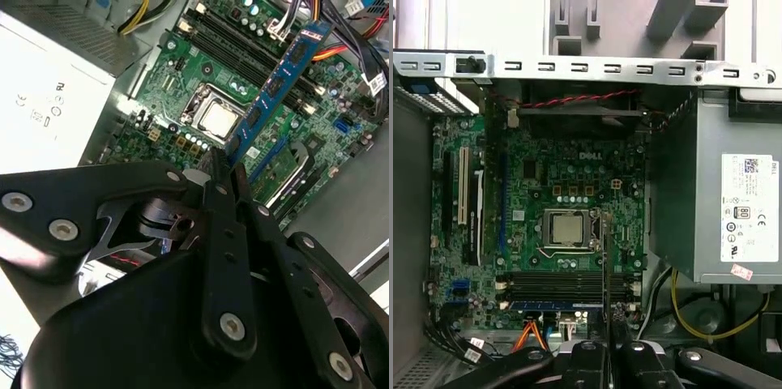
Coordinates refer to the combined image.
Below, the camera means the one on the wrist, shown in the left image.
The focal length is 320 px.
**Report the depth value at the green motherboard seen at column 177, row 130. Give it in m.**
0.363 metres or so.

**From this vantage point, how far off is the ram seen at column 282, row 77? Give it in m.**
Depth: 0.148 metres.

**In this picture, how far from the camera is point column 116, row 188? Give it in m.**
It's roughly 0.097 metres from the lens.

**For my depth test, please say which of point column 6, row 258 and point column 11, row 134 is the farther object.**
I think point column 11, row 134.

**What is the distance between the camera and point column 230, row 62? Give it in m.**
Maybe 0.320 metres.

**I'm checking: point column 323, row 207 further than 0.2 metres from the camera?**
Yes

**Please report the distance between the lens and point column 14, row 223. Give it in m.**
Close to 0.070 metres.

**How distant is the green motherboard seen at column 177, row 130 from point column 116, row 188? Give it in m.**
Roughly 0.275 metres.

